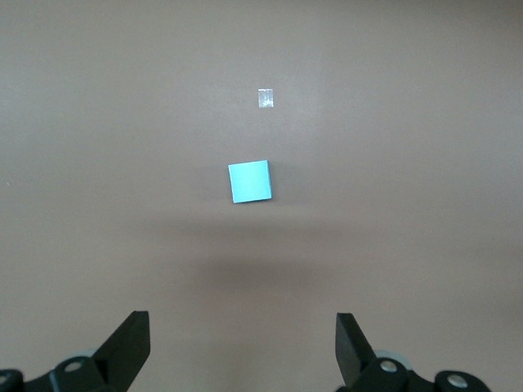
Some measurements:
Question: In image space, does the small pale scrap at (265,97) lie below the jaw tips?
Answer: no

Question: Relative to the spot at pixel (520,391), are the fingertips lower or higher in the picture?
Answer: higher

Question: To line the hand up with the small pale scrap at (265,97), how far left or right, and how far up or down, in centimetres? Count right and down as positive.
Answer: (1.1, -19.8)

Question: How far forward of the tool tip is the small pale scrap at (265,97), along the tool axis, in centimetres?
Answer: 37.7

